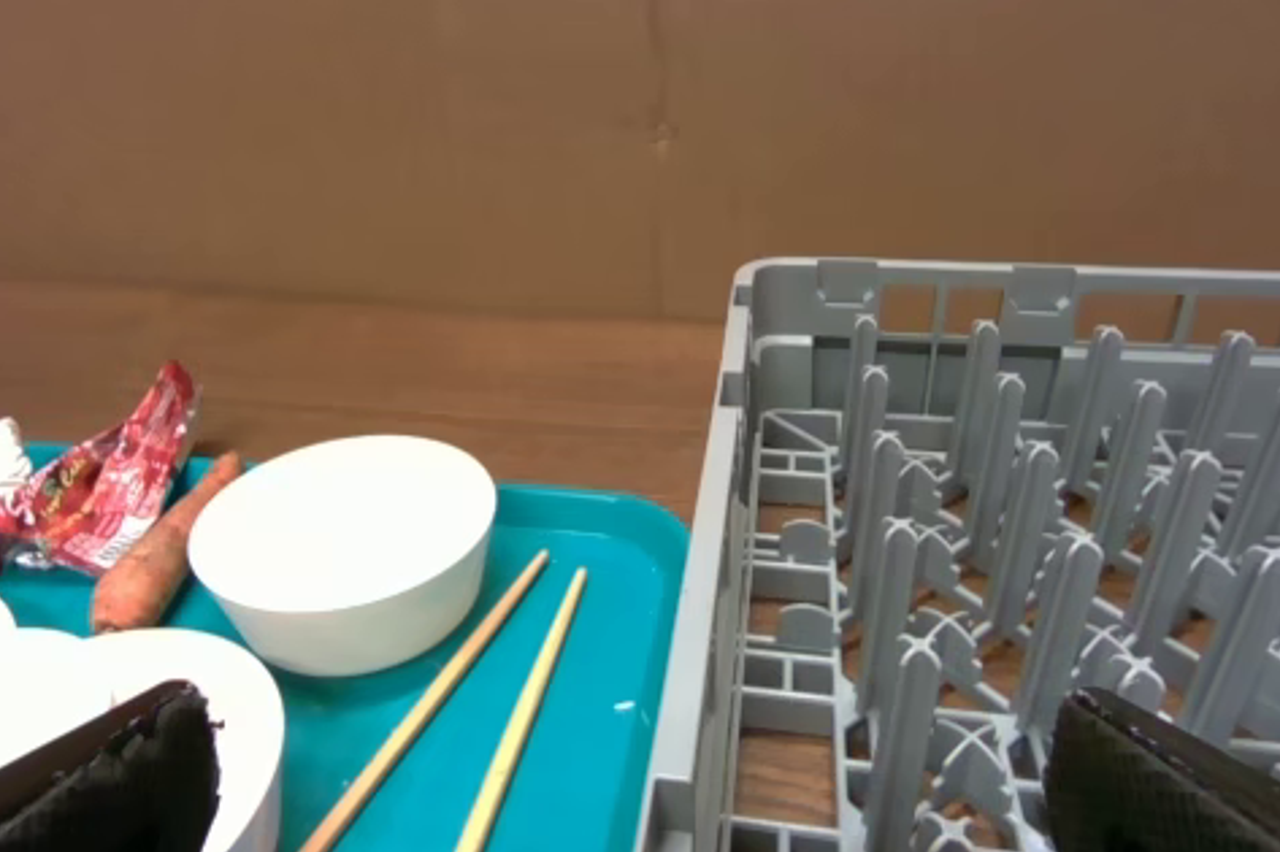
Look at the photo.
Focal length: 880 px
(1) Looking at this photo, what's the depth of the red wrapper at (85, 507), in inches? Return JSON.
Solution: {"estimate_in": 16.6}
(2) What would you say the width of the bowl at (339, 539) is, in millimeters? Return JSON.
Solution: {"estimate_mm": 109}
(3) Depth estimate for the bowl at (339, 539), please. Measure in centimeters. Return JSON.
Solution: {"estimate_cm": 38.6}
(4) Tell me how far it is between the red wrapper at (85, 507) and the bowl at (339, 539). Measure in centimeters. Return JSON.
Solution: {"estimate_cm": 14.1}
